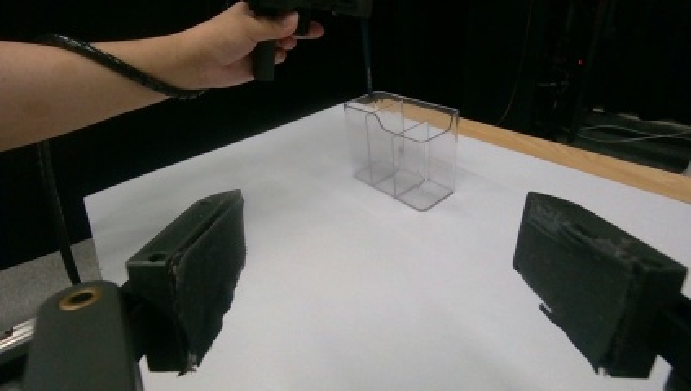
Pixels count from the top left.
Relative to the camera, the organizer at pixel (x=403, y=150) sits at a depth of 0.374 m.
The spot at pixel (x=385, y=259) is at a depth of 0.340 m.
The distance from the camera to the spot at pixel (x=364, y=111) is 0.399 m.
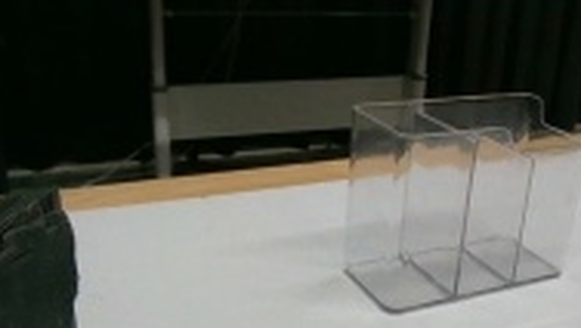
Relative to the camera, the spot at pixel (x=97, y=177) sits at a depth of 2.285 m.
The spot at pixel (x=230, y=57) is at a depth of 2.244 m.
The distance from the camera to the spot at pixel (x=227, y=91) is 1.878 m.
